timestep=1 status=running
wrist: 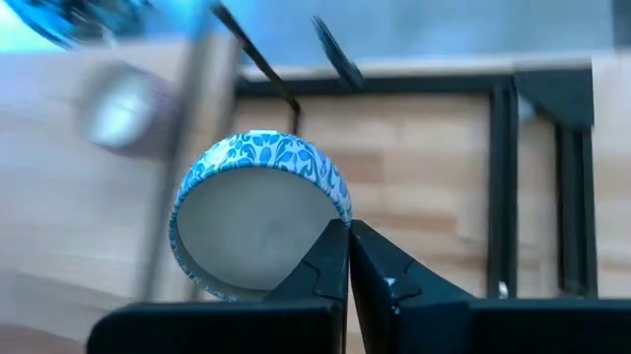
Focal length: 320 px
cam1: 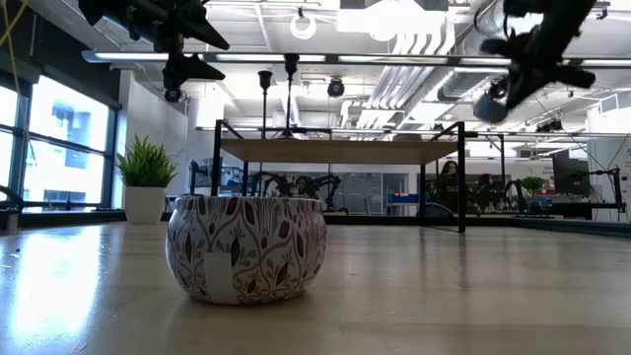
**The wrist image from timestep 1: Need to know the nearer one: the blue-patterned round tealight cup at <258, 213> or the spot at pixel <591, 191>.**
the blue-patterned round tealight cup at <258, 213>

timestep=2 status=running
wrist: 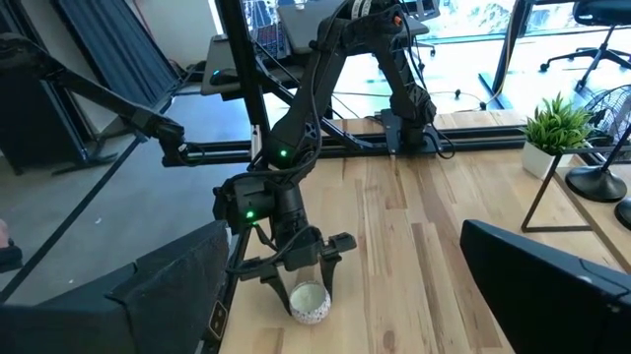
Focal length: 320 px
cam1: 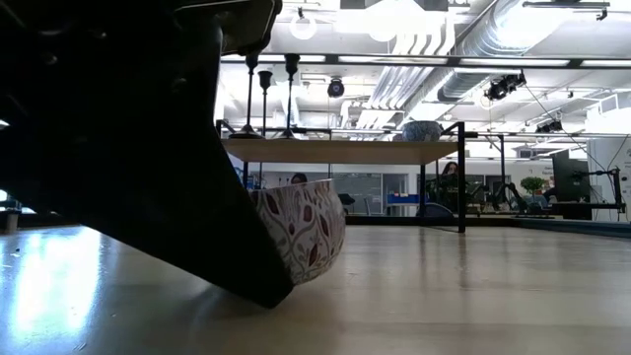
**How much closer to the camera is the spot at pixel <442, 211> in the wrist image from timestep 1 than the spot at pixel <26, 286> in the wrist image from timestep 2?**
130.3cm

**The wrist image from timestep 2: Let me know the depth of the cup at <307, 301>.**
49.2cm

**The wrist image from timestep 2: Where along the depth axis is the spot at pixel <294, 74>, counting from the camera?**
110.5cm

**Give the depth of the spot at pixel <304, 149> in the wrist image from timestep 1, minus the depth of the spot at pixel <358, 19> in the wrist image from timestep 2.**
-36.9cm

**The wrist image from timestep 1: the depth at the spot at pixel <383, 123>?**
34.6cm

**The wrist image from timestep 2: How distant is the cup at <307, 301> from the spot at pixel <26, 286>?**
190.5cm

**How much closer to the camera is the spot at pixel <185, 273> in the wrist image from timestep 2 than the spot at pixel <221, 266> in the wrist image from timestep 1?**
4.1cm

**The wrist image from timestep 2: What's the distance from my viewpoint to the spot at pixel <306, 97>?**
48.7cm

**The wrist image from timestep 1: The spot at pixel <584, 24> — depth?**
104.2cm

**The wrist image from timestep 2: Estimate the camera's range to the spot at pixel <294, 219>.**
47.4cm

